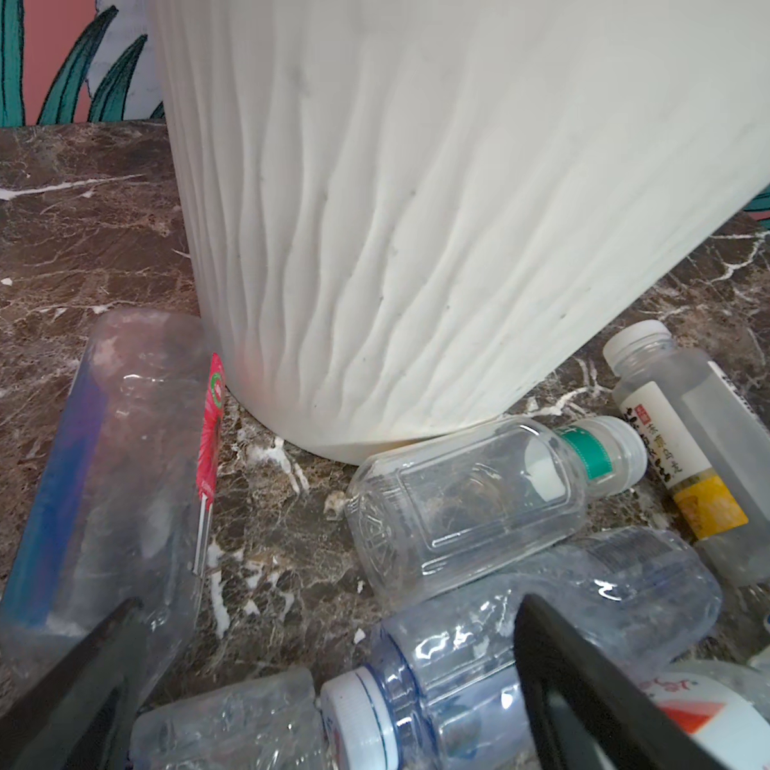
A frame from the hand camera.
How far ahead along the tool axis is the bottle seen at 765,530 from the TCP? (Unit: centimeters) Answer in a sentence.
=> For the fingertips to be even with the bottle seen at 765,530, the arm must advance 9.8 cm.
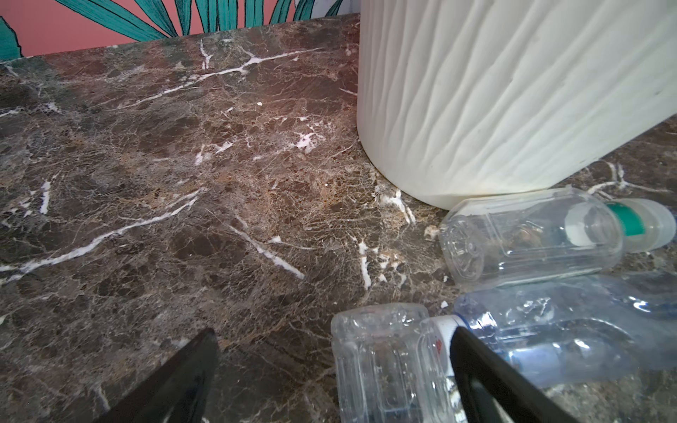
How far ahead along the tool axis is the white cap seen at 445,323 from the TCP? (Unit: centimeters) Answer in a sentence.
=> For the fingertips to be even with the white cap seen at 445,323, the arm must advance 4.1 cm.
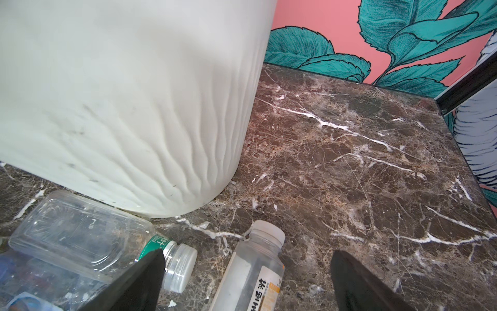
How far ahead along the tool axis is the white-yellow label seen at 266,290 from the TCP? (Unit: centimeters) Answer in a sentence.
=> For the fingertips to be even with the white-yellow label seen at 266,290, the arm must advance 3.1 cm.
